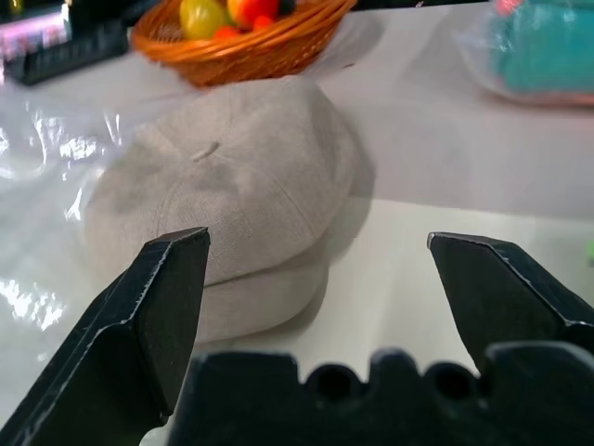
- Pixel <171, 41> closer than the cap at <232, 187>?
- No
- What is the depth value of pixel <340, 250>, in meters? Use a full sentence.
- In camera coordinates, pixel <340, 250> has a depth of 0.230 m.
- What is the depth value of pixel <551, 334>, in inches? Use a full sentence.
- From where the picture was taken, pixel <551, 334> is about 2.4 in away.
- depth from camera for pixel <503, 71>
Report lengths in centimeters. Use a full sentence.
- Pixel <503, 71> appears at a camera distance of 25.7 cm.
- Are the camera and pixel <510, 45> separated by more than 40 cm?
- No
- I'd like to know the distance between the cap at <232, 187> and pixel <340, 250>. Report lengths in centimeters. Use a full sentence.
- Pixel <340, 250> lies at a distance from the cap at <232, 187> of about 8.6 cm.
